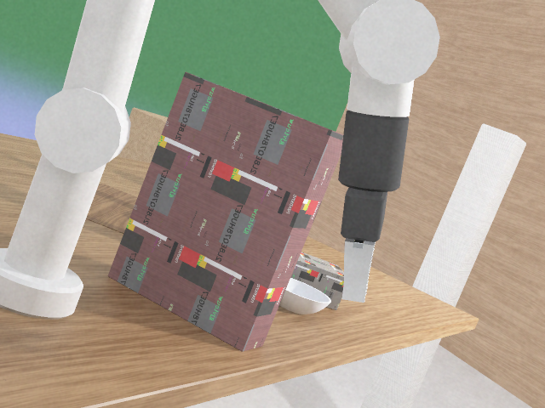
[INFO] nearest pick (the box near (226, 211), the point at (325, 297)): the box near (226, 211)
[INFO] nearest pick (the bowl near (301, 303), the point at (72, 314)): the point at (72, 314)
[INFO] range to the point at (253, 278): 939 millimetres
